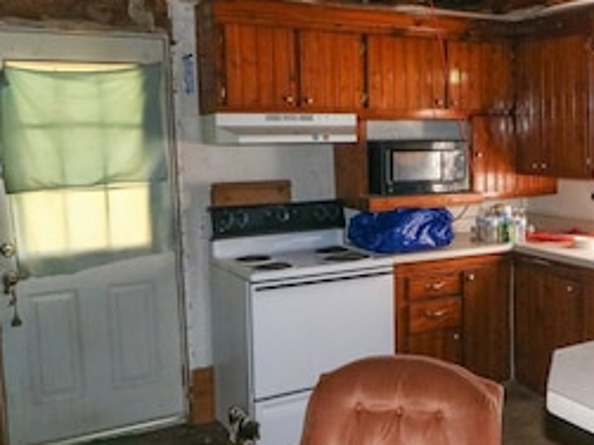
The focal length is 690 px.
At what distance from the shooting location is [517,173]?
185 inches

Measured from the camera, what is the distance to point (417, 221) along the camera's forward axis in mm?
4206

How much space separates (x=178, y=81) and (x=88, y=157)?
2.09 feet

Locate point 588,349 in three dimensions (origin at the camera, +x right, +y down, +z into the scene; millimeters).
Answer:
(869, 382, 1953)

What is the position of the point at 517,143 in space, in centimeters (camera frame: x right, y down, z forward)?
(155, -56, 468)

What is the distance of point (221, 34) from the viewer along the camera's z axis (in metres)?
3.88

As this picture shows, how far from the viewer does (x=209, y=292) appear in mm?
4334

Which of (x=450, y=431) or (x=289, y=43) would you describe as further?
(x=289, y=43)

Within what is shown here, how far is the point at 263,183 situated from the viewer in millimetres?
4403

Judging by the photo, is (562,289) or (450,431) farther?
(562,289)

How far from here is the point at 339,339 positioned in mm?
3894

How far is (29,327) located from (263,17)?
2.05 m

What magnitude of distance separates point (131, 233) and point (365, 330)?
1411 mm

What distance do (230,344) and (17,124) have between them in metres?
1.56

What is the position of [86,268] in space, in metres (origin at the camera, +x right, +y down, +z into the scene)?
(-1.08, 0.24, 4.12)

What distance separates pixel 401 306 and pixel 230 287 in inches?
38.1

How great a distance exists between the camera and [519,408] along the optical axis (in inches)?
158

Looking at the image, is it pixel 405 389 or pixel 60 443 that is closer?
pixel 405 389

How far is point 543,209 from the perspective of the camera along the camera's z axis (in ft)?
16.0

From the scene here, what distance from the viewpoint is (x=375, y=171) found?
169 inches

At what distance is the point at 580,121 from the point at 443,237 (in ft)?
3.73
